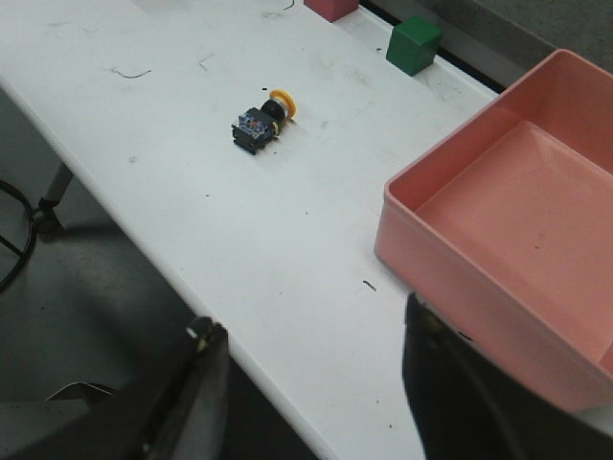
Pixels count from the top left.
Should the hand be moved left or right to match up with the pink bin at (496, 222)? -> right
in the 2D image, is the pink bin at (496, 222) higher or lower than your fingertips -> higher
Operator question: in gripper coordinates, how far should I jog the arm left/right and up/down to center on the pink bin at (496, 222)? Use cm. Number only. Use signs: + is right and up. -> (20.0, -11.0)
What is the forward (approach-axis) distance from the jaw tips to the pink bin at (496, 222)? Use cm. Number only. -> 37.5
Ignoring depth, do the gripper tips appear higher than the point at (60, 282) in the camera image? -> no
